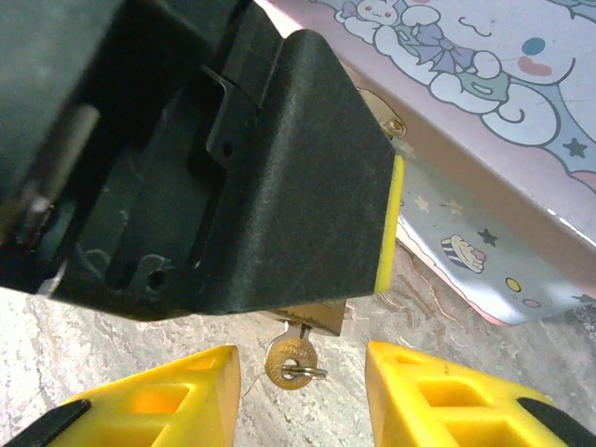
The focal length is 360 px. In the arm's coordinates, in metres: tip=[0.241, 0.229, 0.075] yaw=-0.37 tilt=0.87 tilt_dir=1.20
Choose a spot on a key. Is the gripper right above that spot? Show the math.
Key: at (291, 361)
Where the gripper would land: (303, 361)
Gap right in the image ≈ -0.003 m
Gap up in the image ≈ 0.000 m
Image right, in the arm's axes = (cos(yaw), sin(yaw)) = (cos(-0.37), sin(-0.37)) = (0.932, -0.362)
Image up, in the arm's axes = (-sin(yaw), cos(yaw)) = (0.362, 0.932)
Move = gap right × image right + gap up × image up = -0.003 × (0.932, -0.362) + 0.000 × (0.362, 0.932) = (-0.003, 0.001) m
New position = tip + move = (0.241, 0.229) + (-0.003, 0.001) = (0.238, 0.230) m
Length of the move = √((-0.003)² + 0.001²) = 0.003 m
Lined up (within 0.02 m)? 0.003 < 0.02, so yes
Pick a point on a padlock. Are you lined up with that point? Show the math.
Padlock: at (313, 318)
Where the gripper would land: (303, 361)
Gap right in the image ≈ 0.004 m
Gap up in the image ≈ 0.010 m
Image right, in the arm's axes = (cos(yaw), sin(yaw)) = (cos(-0.37), sin(-0.37)) = (0.932, -0.362)
Image up, in the arm's axes = (-sin(yaw), cos(yaw)) = (0.362, 0.932)
Move = gap right × image right + gap up × image up = 0.004 × (0.932, -0.362) + 0.010 × (0.362, 0.932) = (0.007, 0.008) m
New position = tip + move = (0.241, 0.229) + (0.007, 0.008) = (0.248, 0.237) m
Length of the move = √(0.007² + 0.008²) = 0.011 m
Lined up (within 0.02 m)? 0.011 < 0.02, so yes
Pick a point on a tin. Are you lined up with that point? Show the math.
Tin: at (483, 186)
Where the gripper would land: (303, 361)
Gap right in the image ≈ 0.052 m
Gap up in the image ≈ 0.044 m
Image right, in the arm's axes = (cos(yaw), sin(yaw)) = (cos(-0.37), sin(-0.37)) = (0.932, -0.362)
Image up, in the arm's axes = (-sin(yaw), cos(yaw)) = (0.362, 0.932)
Move = gap right × image right + gap up × image up = 0.052 × (0.932, -0.362) + 0.044 × (0.362, 0.932) = (0.064, 0.022) m
New position = tip + move = (0.241, 0.229) + (0.064, 0.022) = (0.305, 0.251) m
Length of the move = √(0.064² + 0.022²) = 0.068 m
Lined up (within 0.02 m)? 0.068 ≥ 0.02, so no
